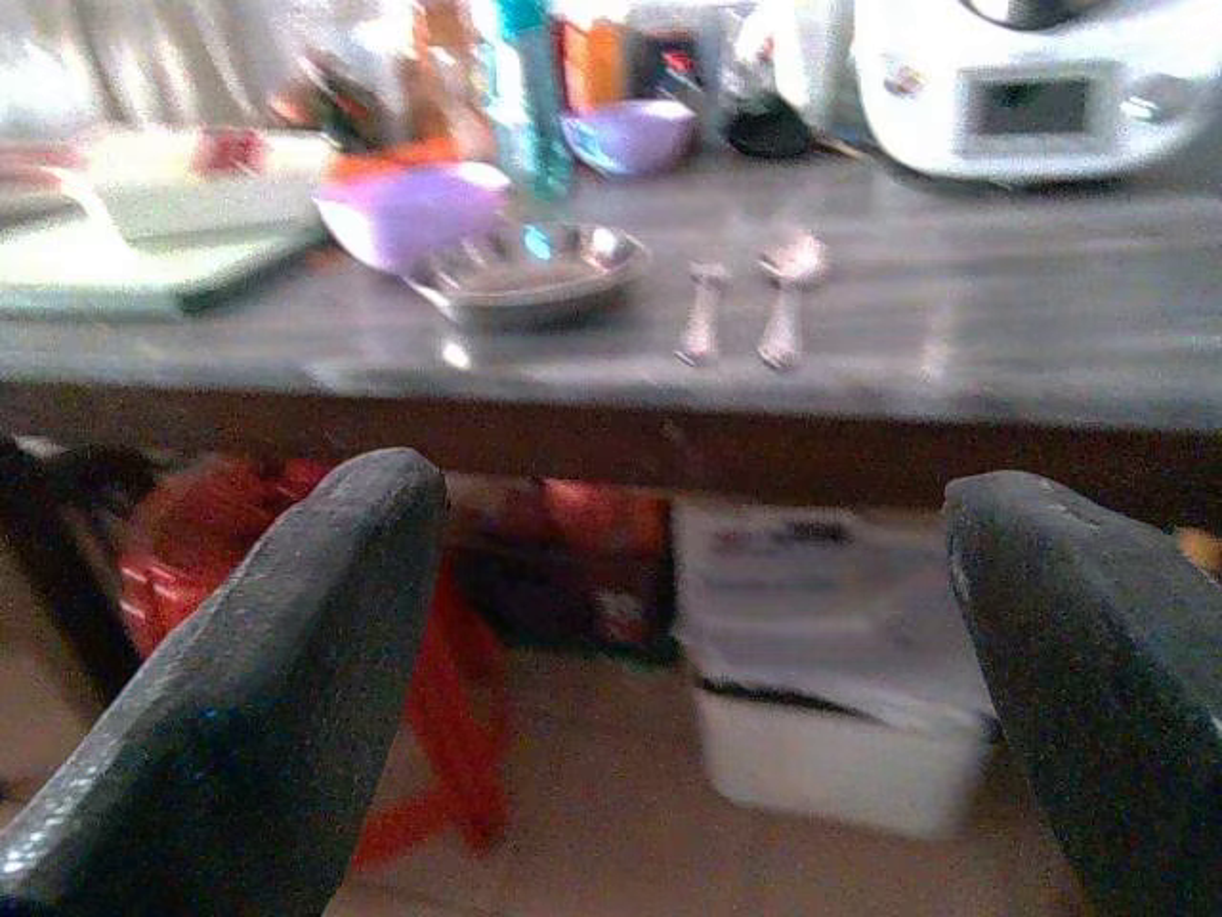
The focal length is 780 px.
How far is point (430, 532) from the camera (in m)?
0.10
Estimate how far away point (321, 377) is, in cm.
46.0
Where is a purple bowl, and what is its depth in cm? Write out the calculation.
Pixel: (388, 220)
Endpoints: (335, 235), (502, 204)
Size in pixels = sqrt((502 - 335)^2 + (235 - 204)^2) = 170 px
Real size: about 12.3 cm
Depth = focal length * real size / size in pixels = 780 * 12.3 / 170 = 56.4 cm
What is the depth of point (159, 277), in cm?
58.3
